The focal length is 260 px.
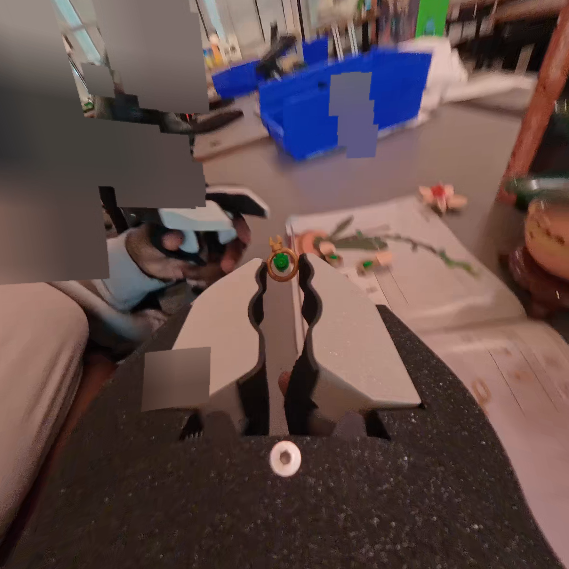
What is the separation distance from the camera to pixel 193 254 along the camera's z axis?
0.21 m

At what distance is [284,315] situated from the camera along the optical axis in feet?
0.82

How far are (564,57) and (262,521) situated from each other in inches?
13.62

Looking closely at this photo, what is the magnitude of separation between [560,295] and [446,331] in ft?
0.24

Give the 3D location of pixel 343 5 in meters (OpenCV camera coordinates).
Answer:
(0.183, -0.864, 0.782)

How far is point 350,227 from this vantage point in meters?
0.32

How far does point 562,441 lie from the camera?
142 mm

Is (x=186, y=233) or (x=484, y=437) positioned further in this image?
(x=186, y=233)

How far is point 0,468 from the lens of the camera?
181 millimetres

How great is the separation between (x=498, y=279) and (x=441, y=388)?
0.21m

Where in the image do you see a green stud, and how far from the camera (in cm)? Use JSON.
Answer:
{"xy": [282, 264], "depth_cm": 14.1}

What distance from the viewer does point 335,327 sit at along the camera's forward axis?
84 millimetres

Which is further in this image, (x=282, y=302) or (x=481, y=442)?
(x=282, y=302)

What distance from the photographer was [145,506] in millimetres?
44

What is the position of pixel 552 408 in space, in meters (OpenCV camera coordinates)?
(0.158, 0.073, 0.151)

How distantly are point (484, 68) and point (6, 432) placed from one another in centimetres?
295.4

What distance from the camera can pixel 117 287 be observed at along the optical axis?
307 millimetres

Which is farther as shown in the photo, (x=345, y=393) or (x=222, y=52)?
(x=222, y=52)
